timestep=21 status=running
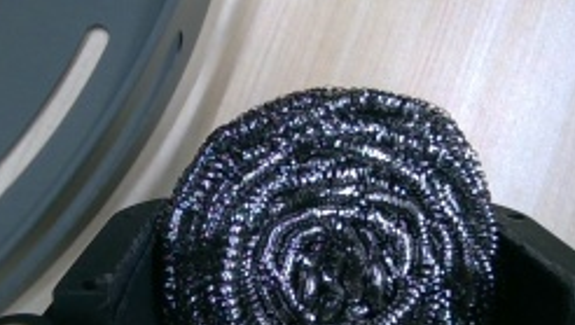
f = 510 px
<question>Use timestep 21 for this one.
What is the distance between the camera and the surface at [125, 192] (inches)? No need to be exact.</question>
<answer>6 inches</answer>
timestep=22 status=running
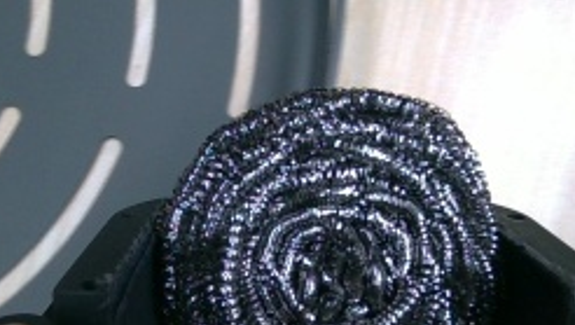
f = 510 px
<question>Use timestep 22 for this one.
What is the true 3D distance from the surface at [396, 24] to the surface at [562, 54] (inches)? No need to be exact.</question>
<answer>3 inches</answer>
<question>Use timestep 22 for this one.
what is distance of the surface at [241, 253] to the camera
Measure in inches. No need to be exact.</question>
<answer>3 inches</answer>
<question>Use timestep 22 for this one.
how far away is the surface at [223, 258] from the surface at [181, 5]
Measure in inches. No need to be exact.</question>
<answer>6 inches</answer>
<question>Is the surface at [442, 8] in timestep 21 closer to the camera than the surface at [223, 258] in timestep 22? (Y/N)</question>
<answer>N</answer>
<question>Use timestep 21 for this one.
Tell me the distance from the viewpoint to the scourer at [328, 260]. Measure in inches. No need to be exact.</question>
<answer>3 inches</answer>
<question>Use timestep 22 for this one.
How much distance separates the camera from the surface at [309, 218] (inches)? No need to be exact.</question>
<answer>3 inches</answer>
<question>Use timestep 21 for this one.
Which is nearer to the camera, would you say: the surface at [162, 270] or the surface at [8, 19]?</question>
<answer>the surface at [162, 270]</answer>
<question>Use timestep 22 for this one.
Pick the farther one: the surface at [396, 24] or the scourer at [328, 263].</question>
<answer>the surface at [396, 24]</answer>
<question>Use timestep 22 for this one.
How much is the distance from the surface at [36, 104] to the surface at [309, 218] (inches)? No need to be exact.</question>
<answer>6 inches</answer>
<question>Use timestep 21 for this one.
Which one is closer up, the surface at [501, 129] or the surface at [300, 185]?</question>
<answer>the surface at [300, 185]</answer>
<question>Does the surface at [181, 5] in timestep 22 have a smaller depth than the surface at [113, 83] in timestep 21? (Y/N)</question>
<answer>N</answer>
